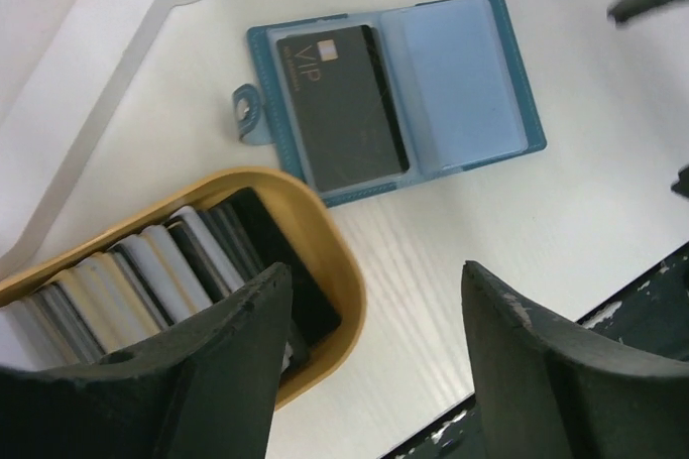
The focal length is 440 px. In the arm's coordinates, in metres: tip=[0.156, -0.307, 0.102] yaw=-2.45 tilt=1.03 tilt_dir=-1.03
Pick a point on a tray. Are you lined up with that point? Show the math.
Tray: pixel (338, 261)
Spot straight below the gripper: (350, 273)
Error right in the picture ≈ -0.004 m
Error up in the picture ≈ 0.006 m
Picture right, in the arm's axes = (cos(yaw), sin(yaw)) = (cos(-2.45), sin(-2.45)) = (-0.770, -0.638)
Picture up, in the arm's axes = (-sin(yaw), cos(yaw)) = (0.638, -0.770)
Move = error right × picture right + error up × picture up = -0.004 × (-0.770, -0.638) + 0.006 × (0.638, -0.770) = (0.007, -0.002) m
New position = tip + move = (0.156, -0.307) + (0.007, -0.002) = (0.163, -0.309) m
Distance to move = √(0.007² + (-0.002)²) = 0.007 m
Lined up (within 0.02 m)? 0.007 < 0.02, so yes
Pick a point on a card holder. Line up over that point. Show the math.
Card holder: pixel (457, 91)
Spot straight below the gripper: (350, 273)
Error right in the picture ≈ 0.068 m
Error up in the picture ≈ 0.104 m
Picture right, in the arm's axes = (cos(yaw), sin(yaw)) = (cos(-2.45), sin(-2.45)) = (-0.770, -0.638)
Picture up, in the arm's axes = (-sin(yaw), cos(yaw)) = (0.638, -0.770)
Move = error right × picture right + error up × picture up = 0.068 × (-0.770, -0.638) + 0.104 × (0.638, -0.770) = (0.014, -0.123) m
New position = tip + move = (0.156, -0.307) + (0.014, -0.123) = (0.170, -0.430) m
Distance to move = √(0.014² + (-0.123)²) = 0.124 m
Lined up to begin with (within 0.02 m)? 0.124 ≥ 0.02, so no
